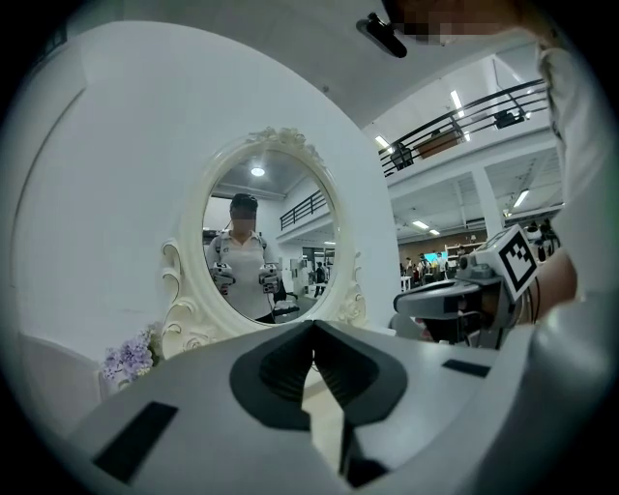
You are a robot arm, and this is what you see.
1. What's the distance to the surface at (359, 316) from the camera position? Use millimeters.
513 mm from the camera.
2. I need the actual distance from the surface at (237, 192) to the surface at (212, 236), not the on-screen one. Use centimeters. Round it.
That's roughly 14 cm.
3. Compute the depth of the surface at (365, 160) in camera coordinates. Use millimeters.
Roughly 795 mm from the viewpoint.
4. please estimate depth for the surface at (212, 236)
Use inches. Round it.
I'd say 12 in.
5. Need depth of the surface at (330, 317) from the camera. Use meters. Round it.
Its depth is about 0.43 m.
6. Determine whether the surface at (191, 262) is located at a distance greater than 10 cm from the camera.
yes
